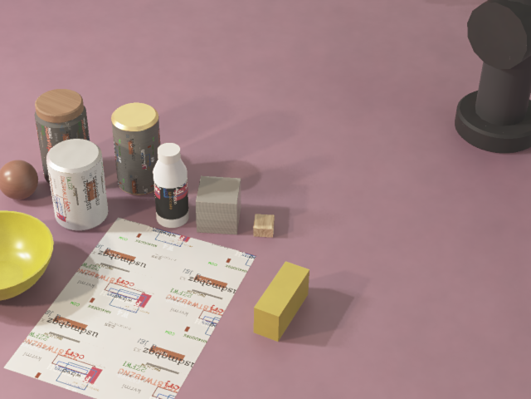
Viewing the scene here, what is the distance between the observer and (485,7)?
1446mm

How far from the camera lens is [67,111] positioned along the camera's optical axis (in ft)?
4.590

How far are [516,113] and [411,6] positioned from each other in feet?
1.456

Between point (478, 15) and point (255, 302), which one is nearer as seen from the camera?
point (255, 302)

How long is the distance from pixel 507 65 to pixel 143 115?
528 mm

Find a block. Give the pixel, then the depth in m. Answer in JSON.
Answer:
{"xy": [218, 205], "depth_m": 1.378}

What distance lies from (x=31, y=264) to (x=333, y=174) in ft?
1.518

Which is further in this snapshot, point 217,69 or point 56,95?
point 217,69

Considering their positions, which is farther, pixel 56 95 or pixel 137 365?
pixel 56 95

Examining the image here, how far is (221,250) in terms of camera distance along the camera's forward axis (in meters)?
1.385

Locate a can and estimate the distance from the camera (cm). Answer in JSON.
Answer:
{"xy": [136, 146], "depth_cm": 141.1}

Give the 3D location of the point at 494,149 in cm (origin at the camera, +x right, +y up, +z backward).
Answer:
(35.2, 7.7, -155.5)

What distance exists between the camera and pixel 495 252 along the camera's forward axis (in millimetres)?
1391

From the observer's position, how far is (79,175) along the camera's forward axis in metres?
1.345

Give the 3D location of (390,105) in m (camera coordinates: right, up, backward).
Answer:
(0.204, 0.152, -1.656)

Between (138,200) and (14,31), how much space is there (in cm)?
53.8

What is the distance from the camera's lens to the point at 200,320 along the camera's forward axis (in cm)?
128.5

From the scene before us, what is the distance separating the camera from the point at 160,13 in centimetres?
187.3

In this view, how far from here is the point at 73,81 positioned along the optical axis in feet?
5.563
